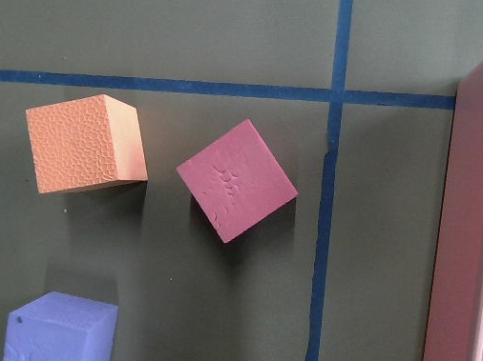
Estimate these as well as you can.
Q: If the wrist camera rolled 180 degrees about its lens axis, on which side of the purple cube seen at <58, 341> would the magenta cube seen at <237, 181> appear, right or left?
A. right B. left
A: B
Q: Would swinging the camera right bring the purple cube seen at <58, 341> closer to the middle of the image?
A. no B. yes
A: A
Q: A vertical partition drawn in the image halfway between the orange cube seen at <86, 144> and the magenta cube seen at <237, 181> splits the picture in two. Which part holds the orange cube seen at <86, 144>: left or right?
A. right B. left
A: B
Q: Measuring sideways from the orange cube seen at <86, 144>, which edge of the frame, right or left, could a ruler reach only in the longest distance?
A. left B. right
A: B
